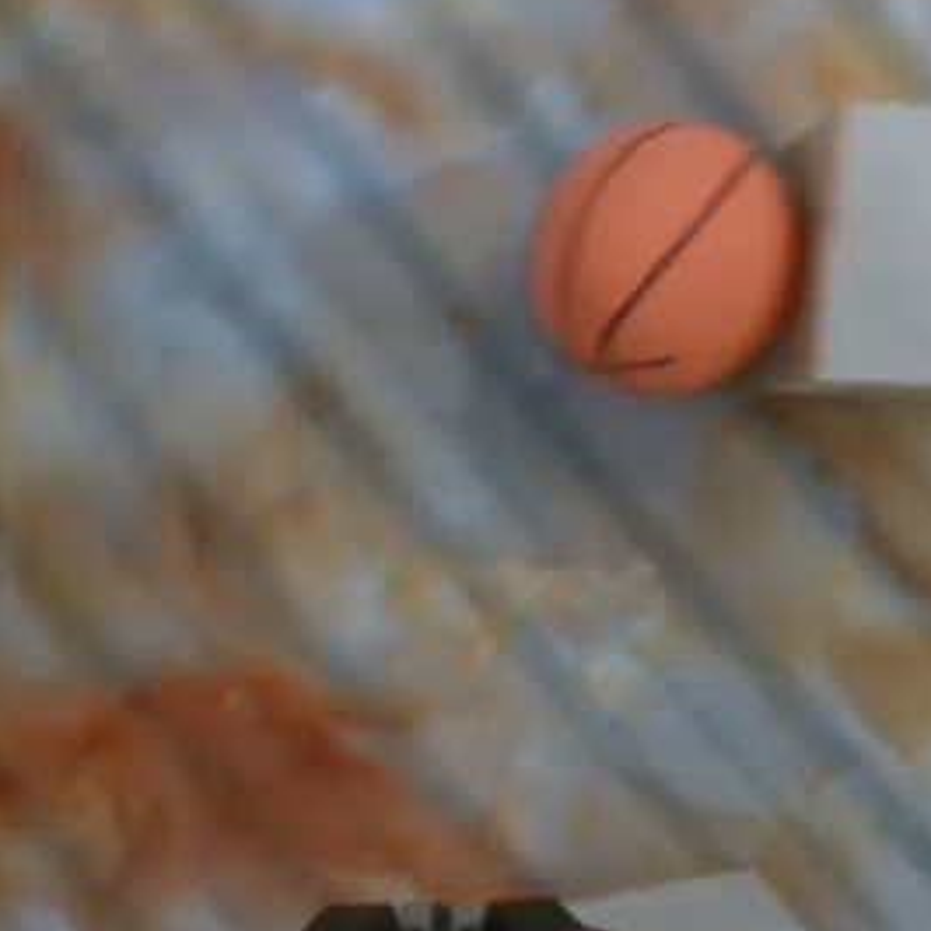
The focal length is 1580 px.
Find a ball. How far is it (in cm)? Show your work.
Position in the image: (670, 232)
Endpoints: (666, 124), (666, 393)
Apparent span = 393 - 124 = 269 px
Real span: about 5.8 cm
Depth = focal length * real span / apparent span = 1580 * 5.8 / 269 = 34.1 cm
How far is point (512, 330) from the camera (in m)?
0.39
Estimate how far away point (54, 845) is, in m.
0.39
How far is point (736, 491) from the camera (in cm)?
39.3
